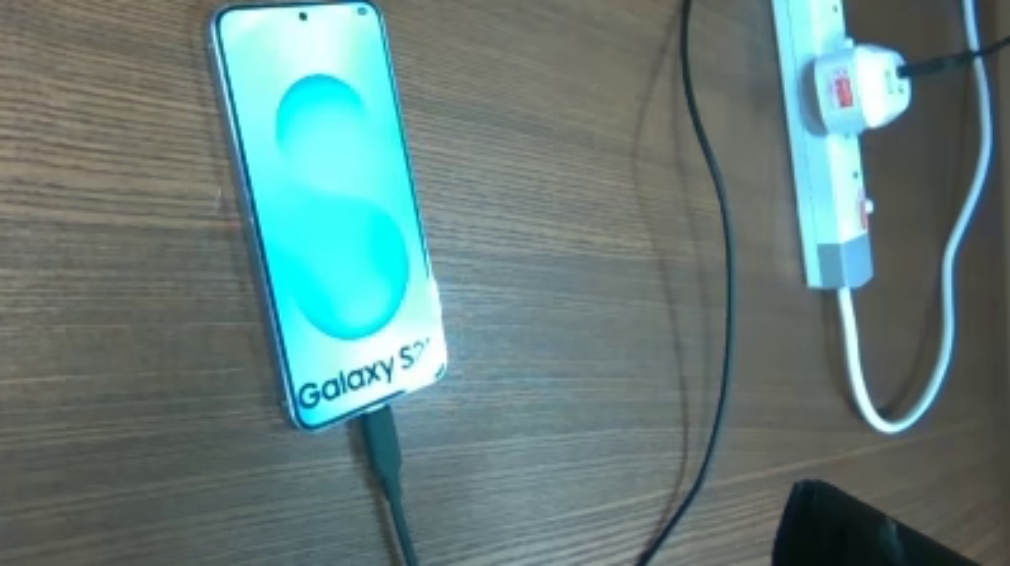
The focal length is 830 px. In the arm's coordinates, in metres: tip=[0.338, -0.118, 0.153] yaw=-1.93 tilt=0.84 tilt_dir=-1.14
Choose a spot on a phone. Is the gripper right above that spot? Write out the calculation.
Phone: pixel (303, 49)
Where the gripper would land: (14, 392)
Error right in the picture ≈ 0.086 m
Error up in the picture ≈ 0.113 m
Picture right, in the arm's axes = (cos(yaw), sin(yaw)) = (cos(-1.93), sin(-1.93)) = (-0.352, -0.936)
Picture up, in the arm's axes = (-sin(yaw), cos(yaw)) = (0.936, -0.352)
Move = error right × picture right + error up × picture up = 0.086 × (-0.352, -0.936) + 0.113 × (0.936, -0.352) = (0.075, -0.120) m
Goal = tip + move = (0.338, -0.118) + (0.075, -0.120) = (0.413, -0.238) m
Distance to move = √(0.075² + (-0.120)²) = 0.142 m
Lined up (within 0.02 m)? 0.142 ≥ 0.02, so no
